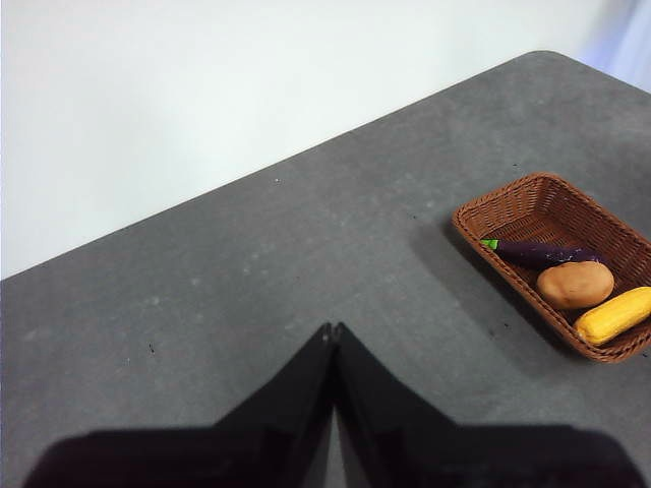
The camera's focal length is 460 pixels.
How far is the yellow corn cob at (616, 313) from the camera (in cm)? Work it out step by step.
Physical span ≈ 4.0 cm
Endpoints: (609, 300), (625, 330)
Span in pixels = sqrt((625 - 609)^2 + (330 - 300)^2) = 34 px
Distance from the camera = focal length * physical span / span in pixels = 460 * 4.0 / 34 = 54.1 cm
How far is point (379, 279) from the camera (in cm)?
70.7
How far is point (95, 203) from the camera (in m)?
0.787
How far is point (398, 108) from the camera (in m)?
1.011
